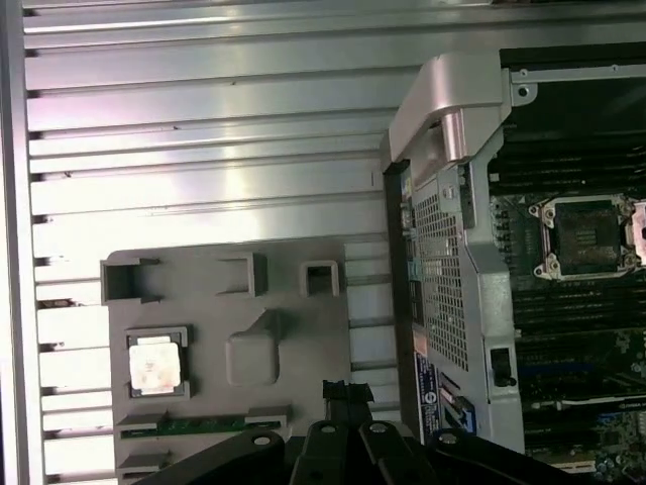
Which of the point at column 501, row 246 or the point at column 488, row 72 is the shorter distance from the camera?
Answer: The point at column 488, row 72.
please estimate depth for the point at column 306, row 359
Answer: 36cm.
Could you tell me how far apart the point at column 542, row 248 and the point at column 194, row 22 really are?
Answer: 39cm.
Next: the point at column 226, row 53 or the point at column 466, row 345, which is closer to the camera?
Answer: The point at column 466, row 345.
i need the depth for the point at column 542, row 248
Answer: 36cm.
